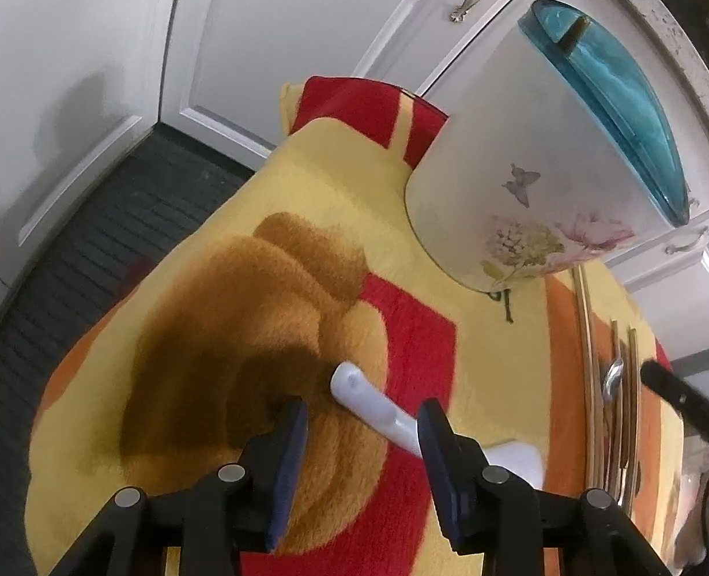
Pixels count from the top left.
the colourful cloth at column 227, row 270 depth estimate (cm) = 13
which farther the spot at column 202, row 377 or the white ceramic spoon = white ceramic spoon
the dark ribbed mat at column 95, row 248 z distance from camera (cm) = 53
